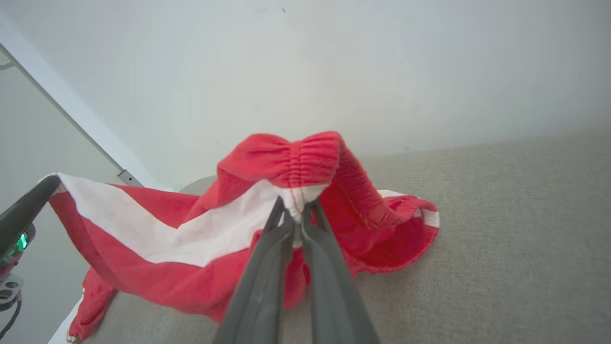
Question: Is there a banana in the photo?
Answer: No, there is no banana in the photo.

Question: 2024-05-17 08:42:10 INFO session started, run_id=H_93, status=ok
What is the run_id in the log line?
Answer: The run_id is H_93.

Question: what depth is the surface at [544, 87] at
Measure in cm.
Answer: 33.5 centimeters

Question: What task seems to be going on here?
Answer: Handling or folding a cloth

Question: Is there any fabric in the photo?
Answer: Yes, there is fabric in the photo.

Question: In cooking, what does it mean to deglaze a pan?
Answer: It means adding liquid to a hot pan to loosen the browned bits stuck to the bottom.

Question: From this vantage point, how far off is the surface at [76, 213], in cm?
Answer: 16.8 centimeters

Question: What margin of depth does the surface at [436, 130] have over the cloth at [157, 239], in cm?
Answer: 28.0 centimeters

